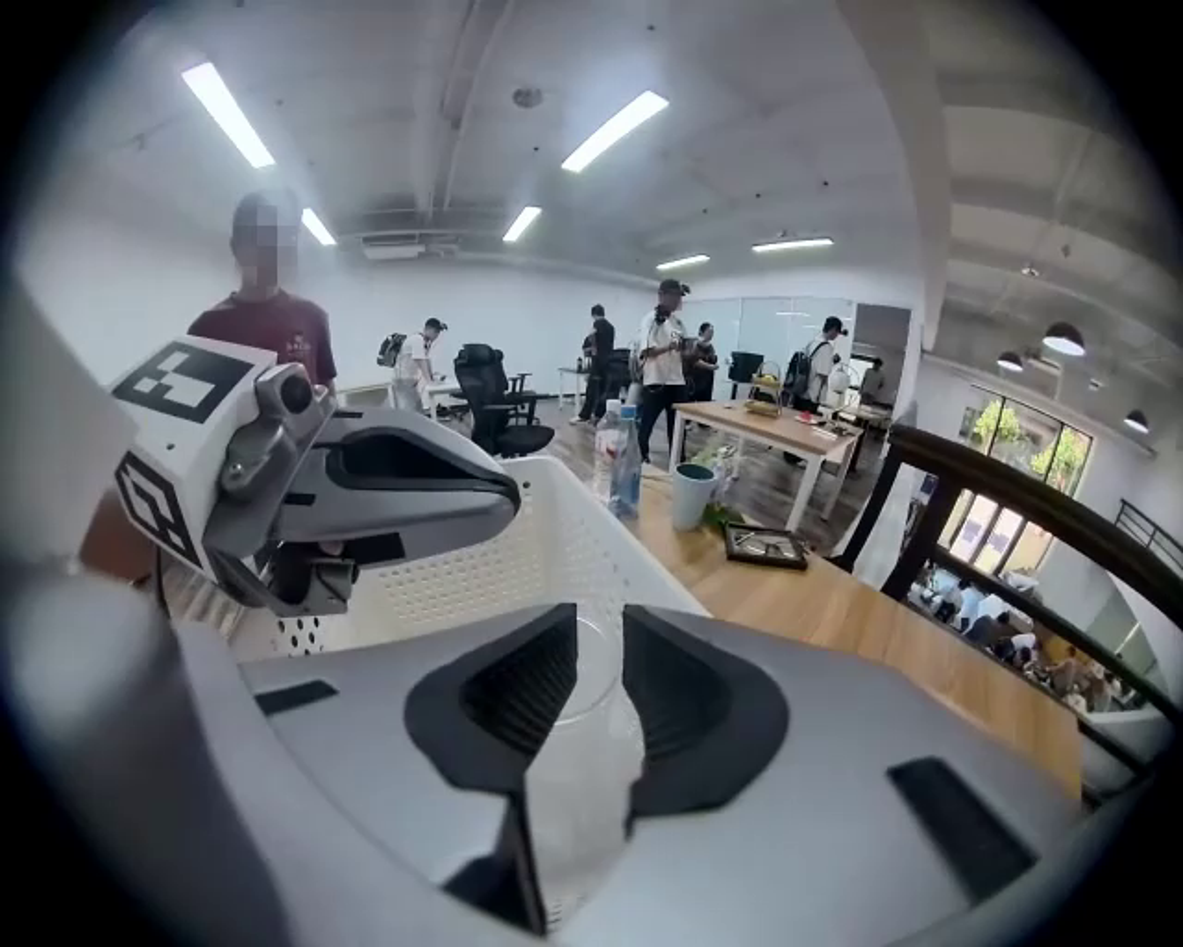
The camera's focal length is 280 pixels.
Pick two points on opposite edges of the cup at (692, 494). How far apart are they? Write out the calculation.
True size ≈ 12.9 cm
Endpoints: (689, 529), (696, 465)
Apparent size = √((696 − 689)² + (529 − 465)²) = 64 px
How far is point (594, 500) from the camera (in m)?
0.226
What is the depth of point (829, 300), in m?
3.179
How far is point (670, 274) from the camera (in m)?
4.957
